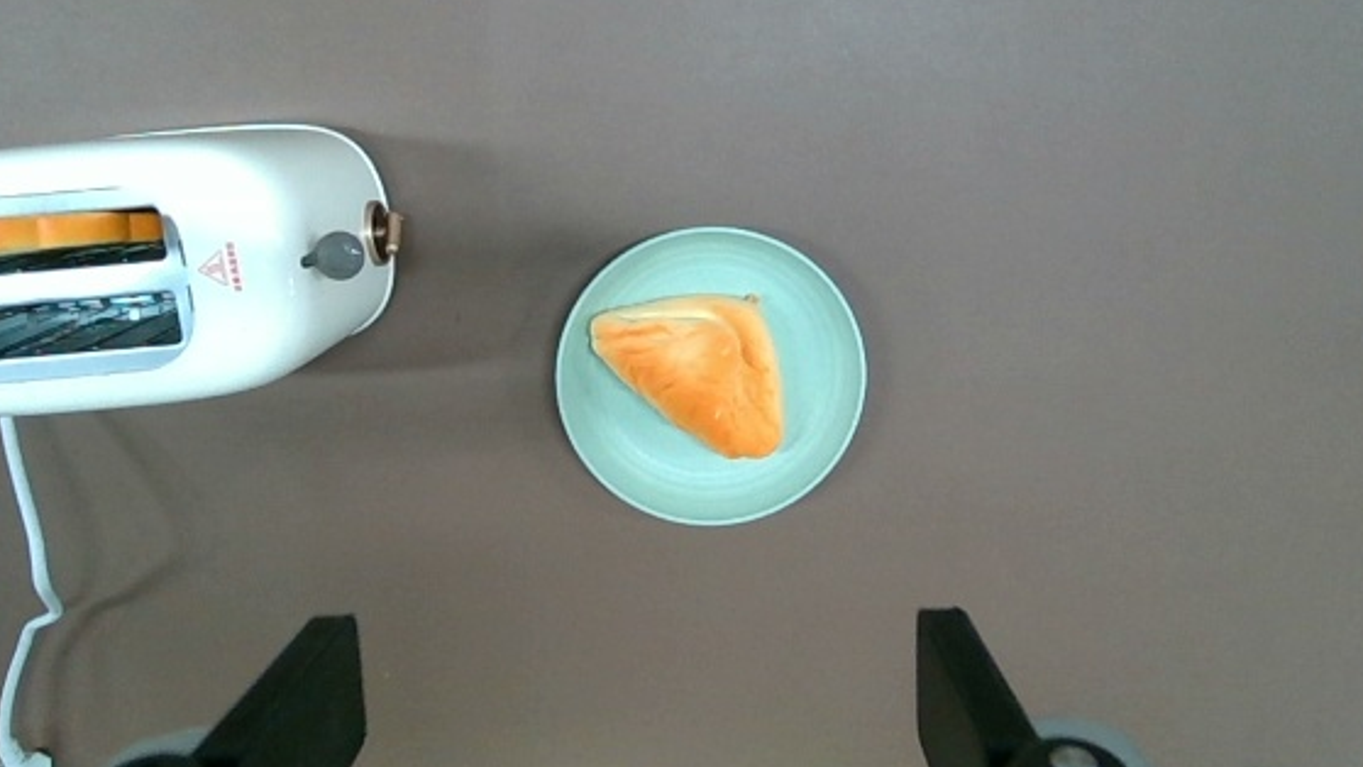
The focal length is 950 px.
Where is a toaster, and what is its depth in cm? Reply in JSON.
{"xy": [155, 267], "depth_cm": 45.0}
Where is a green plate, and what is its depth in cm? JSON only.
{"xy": [650, 462], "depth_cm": 62.8}
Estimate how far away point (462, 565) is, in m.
0.65
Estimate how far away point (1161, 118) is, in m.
0.61
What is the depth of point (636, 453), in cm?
62.6
